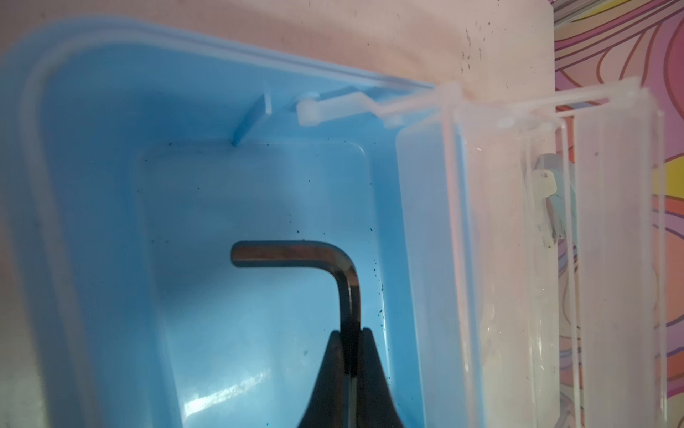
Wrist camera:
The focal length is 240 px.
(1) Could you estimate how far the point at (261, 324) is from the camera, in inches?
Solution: 5.3 in.
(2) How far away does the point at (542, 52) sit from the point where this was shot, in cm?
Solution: 40.7 cm.
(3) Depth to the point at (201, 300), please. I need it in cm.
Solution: 11.9 cm.
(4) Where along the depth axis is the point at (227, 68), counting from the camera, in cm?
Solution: 6.7 cm.
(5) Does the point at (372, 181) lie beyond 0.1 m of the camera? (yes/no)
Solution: Yes.
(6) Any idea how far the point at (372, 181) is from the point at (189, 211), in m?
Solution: 0.118 m.
